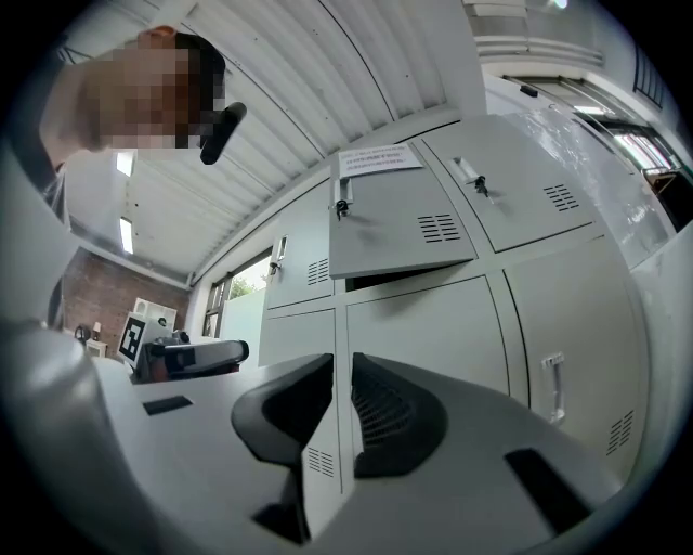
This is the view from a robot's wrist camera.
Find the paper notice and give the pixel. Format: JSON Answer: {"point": [379, 162]}
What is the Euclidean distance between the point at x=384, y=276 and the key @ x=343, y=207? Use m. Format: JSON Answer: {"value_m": 0.160}
